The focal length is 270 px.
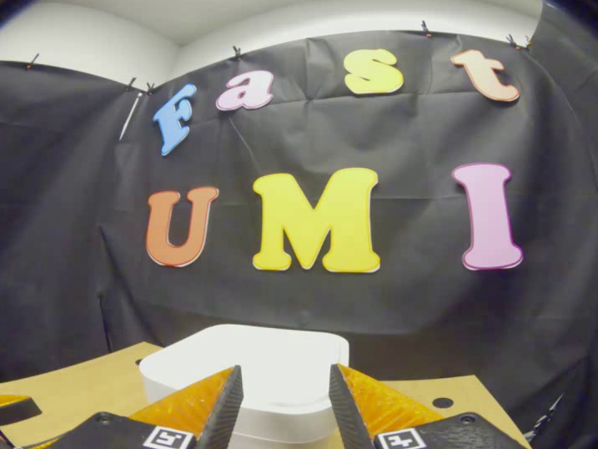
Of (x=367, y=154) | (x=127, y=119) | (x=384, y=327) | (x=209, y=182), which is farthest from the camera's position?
(x=127, y=119)

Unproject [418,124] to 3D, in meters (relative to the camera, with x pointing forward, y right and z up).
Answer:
(0.665, 0.341, 0.334)

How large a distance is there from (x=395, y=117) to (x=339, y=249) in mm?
472

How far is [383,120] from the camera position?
70.5 cm

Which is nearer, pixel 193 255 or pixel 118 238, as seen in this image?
pixel 193 255

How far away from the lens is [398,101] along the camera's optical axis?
0.694m

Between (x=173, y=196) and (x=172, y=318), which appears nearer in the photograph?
(x=172, y=318)

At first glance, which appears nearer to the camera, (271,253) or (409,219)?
(409,219)

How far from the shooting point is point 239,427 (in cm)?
15.7

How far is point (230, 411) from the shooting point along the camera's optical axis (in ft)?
0.300

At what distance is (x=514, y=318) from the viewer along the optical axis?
48.0 centimetres

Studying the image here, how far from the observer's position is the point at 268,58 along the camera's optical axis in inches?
36.85

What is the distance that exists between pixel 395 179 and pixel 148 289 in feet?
3.038

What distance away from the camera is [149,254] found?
87.6 cm

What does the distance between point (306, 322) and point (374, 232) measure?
0.328 m

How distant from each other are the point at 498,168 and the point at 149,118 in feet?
4.653

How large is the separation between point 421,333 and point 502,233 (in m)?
0.353

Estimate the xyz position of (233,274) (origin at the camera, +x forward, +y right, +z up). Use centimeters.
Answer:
(76.9, -19.5, -16.7)

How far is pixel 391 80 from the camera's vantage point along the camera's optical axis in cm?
70.6

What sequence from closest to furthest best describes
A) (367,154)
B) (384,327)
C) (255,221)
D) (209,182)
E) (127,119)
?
1. (384,327)
2. (367,154)
3. (255,221)
4. (209,182)
5. (127,119)

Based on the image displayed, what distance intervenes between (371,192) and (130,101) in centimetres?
137.9

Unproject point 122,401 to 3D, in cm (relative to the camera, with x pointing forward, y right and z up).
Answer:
(39.7, -43.6, -47.3)

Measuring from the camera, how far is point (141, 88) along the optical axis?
1.144 metres
